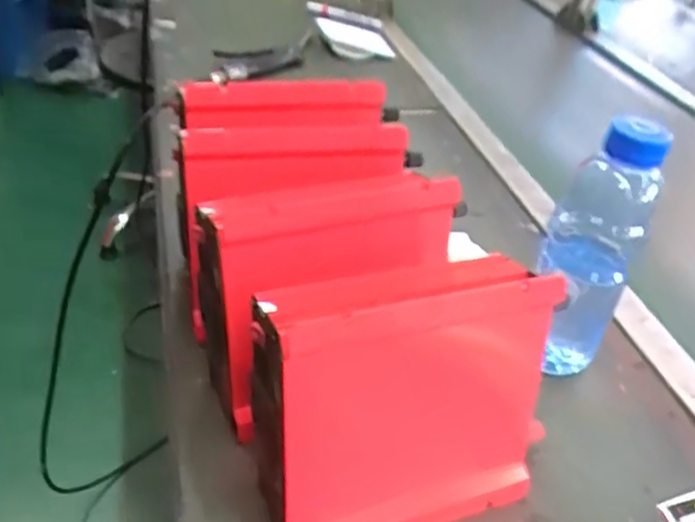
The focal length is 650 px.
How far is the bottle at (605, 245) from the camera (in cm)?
49.7
